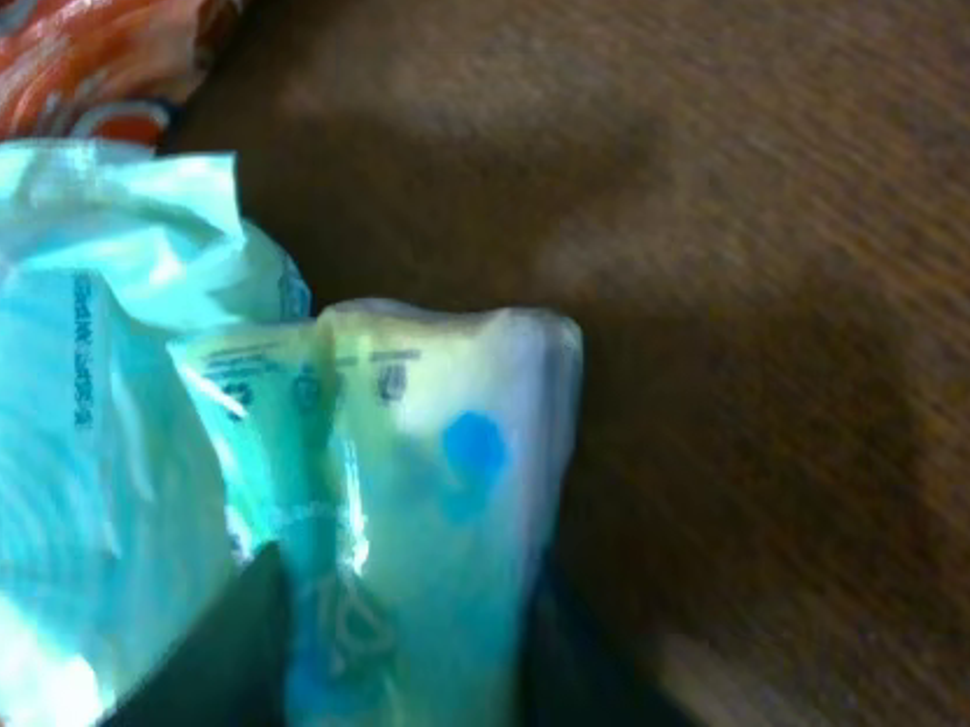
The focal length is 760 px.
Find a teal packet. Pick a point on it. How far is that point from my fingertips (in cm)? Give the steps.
Where the fingertips would meet: pixel (401, 582), depth: about 9.5 cm
Teal packet: pixel (388, 411), depth: about 7.5 cm
Ahead = object depth - fingertip depth = 7.5 - 9.5 = -2.0 cm
Right of the fingertips: about -0.1 cm
Down from the fingertips: about -2.4 cm
Straight-line distance = sqrt(ahead^2 + right^2 + down^2) = sqrt((-2.0)^2 + (-0.1)^2 + (-2.4)^2) = 3.1 cm
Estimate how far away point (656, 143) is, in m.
0.091
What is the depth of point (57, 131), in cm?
13.1
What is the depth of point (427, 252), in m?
0.112
